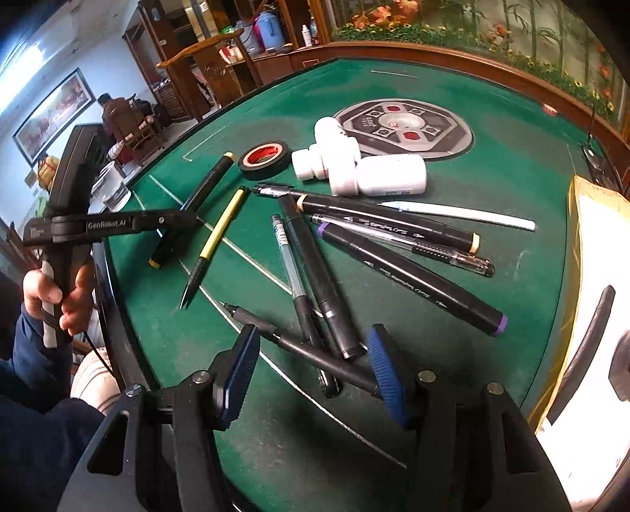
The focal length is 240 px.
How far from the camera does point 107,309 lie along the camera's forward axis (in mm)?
194

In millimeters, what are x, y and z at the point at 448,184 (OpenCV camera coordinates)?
(126, -76, 193)

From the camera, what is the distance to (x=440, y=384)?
0.223 ft

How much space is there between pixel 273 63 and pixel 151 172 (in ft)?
4.79

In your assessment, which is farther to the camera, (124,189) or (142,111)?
(142,111)

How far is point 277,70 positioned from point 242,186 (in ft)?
5.33

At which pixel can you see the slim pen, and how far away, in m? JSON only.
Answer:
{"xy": [217, 235], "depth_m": 0.209}

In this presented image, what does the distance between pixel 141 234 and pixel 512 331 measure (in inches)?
15.63

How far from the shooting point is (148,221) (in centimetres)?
17.1

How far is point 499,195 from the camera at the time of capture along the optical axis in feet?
0.57

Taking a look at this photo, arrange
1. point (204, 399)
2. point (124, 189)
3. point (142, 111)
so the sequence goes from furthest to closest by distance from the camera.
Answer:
point (142, 111)
point (124, 189)
point (204, 399)

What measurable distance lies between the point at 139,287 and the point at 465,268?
0.987 feet

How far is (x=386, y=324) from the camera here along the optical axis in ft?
0.47

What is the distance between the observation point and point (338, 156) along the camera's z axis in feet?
0.66

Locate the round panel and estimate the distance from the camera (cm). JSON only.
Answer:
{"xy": [405, 126], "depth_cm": 25.7}

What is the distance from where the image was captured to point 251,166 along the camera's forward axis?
0.802 feet

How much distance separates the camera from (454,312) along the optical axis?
0.13m

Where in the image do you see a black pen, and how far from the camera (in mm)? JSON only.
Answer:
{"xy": [299, 349], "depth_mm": 135}

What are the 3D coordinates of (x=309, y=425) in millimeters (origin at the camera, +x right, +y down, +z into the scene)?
(-2, 93, 119)

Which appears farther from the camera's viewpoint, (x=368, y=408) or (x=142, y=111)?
(x=142, y=111)
